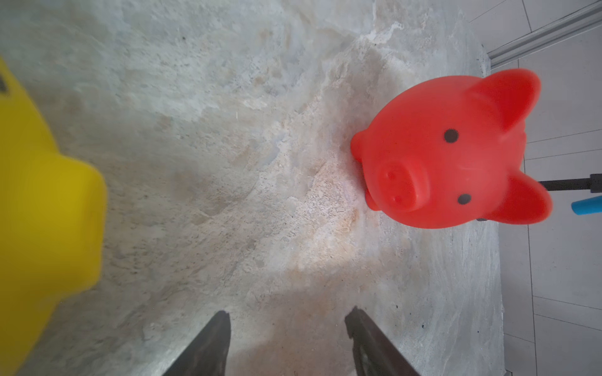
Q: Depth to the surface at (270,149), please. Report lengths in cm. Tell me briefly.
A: The estimated depth of the surface at (270,149) from the camera is 13.9 cm.
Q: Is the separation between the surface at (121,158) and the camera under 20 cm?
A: yes
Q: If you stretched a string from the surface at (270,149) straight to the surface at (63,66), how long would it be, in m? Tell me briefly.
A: Going straight from the surface at (270,149) to the surface at (63,66) covers 0.097 m.
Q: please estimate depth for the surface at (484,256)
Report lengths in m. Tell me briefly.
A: From the lens, the surface at (484,256) is about 0.424 m away.
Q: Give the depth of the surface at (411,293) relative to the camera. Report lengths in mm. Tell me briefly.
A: From the viewpoint of this photo, the surface at (411,293) is 239 mm away.
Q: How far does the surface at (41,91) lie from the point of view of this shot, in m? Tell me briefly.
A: The depth of the surface at (41,91) is 0.081 m.
